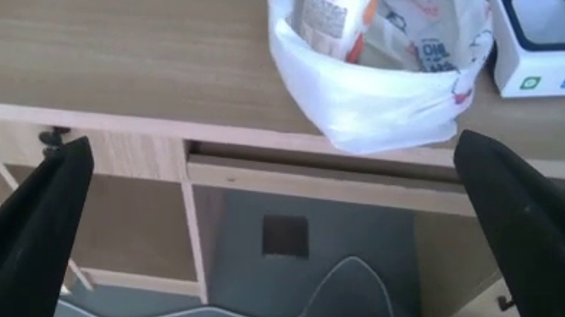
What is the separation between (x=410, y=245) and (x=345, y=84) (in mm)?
852

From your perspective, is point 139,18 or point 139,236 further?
point 139,236

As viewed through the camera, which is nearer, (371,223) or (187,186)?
(187,186)

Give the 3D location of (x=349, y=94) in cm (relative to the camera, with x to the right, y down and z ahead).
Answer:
(5.2, -5.0, 39.7)

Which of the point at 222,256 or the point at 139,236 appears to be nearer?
the point at 139,236

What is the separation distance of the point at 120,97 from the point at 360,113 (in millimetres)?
238

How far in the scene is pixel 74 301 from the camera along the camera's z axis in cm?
100.4

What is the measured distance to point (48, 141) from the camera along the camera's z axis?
19.60 inches

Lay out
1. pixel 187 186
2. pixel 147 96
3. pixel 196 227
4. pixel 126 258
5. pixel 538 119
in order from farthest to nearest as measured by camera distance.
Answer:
pixel 126 258 → pixel 196 227 → pixel 187 186 → pixel 538 119 → pixel 147 96

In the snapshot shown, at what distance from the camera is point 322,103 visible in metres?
0.41

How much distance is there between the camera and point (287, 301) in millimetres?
1054

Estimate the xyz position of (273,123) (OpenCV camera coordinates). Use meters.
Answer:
(-0.011, -0.033, 0.478)

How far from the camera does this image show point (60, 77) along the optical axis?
48.6cm

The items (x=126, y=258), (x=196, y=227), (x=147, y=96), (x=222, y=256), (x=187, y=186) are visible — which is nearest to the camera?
(x=147, y=96)

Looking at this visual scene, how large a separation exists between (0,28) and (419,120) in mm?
461

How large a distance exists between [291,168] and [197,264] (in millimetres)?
369

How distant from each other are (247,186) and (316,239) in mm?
601

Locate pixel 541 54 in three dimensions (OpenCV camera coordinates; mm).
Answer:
(246, -100, 500)

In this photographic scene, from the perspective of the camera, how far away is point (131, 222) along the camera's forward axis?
0.99m

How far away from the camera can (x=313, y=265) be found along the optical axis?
1.11 metres

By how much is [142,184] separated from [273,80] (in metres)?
0.63

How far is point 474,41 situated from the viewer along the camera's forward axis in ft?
1.54

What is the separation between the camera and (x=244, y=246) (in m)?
1.12
